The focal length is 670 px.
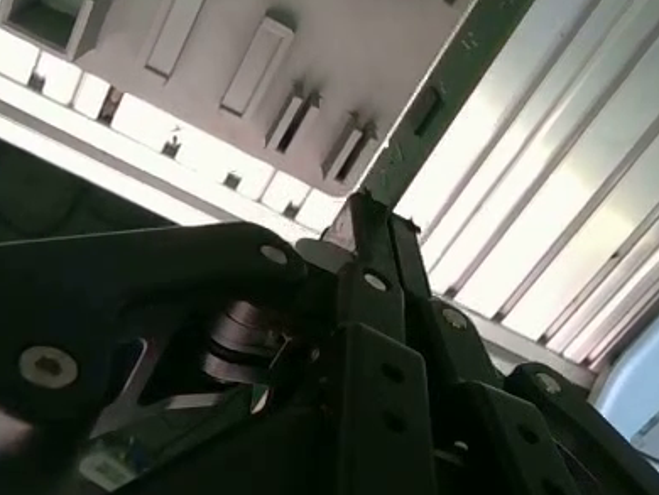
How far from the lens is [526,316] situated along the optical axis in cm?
45.3

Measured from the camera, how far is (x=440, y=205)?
1.357 feet

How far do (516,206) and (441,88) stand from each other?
26.2cm

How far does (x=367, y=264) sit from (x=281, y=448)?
2.18 inches

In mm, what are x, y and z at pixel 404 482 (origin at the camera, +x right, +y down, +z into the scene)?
(9, 27, 75)

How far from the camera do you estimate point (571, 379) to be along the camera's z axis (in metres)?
0.479

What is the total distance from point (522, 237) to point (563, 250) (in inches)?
1.16

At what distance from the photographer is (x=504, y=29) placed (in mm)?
163

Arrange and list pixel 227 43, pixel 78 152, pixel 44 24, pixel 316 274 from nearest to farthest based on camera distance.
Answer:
pixel 316 274
pixel 44 24
pixel 227 43
pixel 78 152

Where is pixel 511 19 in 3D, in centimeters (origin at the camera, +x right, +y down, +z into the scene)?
(4.4, -5.5, 16.3)

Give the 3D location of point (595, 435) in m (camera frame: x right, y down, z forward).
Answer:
(0.045, 0.031, 0.111)

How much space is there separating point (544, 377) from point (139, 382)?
7.3 centimetres

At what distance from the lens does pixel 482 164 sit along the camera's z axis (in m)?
0.401

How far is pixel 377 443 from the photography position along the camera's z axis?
0.079 metres

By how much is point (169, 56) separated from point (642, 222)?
30.0 centimetres

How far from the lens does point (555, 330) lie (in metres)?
0.460

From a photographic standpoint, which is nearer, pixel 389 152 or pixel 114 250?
pixel 114 250

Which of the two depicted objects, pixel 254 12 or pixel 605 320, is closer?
pixel 254 12

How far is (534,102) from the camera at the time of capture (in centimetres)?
38.4

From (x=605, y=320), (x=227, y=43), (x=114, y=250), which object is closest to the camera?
(x=114, y=250)

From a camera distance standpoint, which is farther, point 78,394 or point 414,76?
point 414,76

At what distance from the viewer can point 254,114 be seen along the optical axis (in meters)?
0.373
